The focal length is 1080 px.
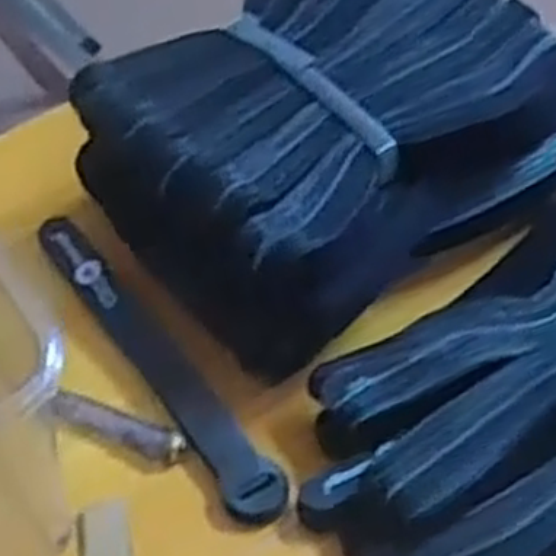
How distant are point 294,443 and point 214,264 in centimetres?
8.7

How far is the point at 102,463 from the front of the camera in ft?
1.552

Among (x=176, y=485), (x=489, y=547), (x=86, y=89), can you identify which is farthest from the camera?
(x=86, y=89)

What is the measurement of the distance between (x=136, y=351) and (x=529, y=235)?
7.75 inches

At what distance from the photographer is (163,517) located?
455mm

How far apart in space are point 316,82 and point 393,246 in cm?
8.3

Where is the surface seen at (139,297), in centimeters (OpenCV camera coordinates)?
(-6.7, 1.0, 51.9)

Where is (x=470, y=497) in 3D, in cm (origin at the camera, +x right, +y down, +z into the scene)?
(7.8, 8.8, 42.7)

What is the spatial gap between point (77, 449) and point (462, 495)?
0.171 metres

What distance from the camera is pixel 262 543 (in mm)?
447

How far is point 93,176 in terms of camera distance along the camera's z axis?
54.2cm

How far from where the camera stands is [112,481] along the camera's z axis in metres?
0.470

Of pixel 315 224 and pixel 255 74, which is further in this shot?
pixel 255 74

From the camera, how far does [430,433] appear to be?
0.436m

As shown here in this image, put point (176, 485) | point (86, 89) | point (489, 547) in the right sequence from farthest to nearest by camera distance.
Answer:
point (86, 89)
point (176, 485)
point (489, 547)

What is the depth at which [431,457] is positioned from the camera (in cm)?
42.6

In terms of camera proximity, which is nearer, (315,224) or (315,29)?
(315,224)

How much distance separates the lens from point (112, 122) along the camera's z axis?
0.502 m

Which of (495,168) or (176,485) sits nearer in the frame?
(176,485)

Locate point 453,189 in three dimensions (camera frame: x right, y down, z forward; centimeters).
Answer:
(8.3, -4.2, 51.3)

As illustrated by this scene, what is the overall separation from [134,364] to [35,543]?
0.318ft

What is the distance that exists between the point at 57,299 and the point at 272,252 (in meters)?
0.143

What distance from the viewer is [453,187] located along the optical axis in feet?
1.680
